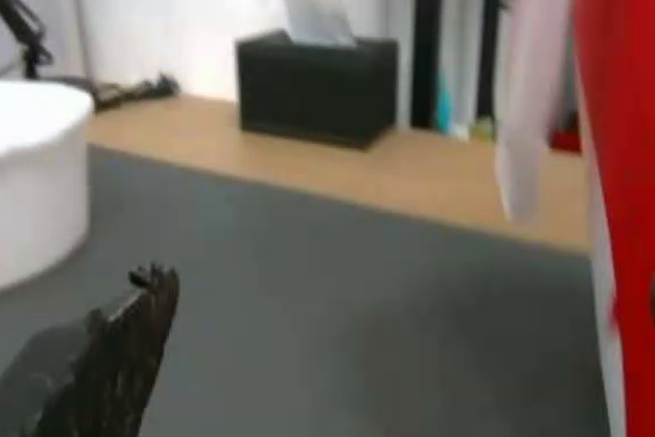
Question: Report the longest visible dimension of the plain dark block seen at (324, 94). Give it in meters. Return JSON.
Answer: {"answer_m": 0.220}

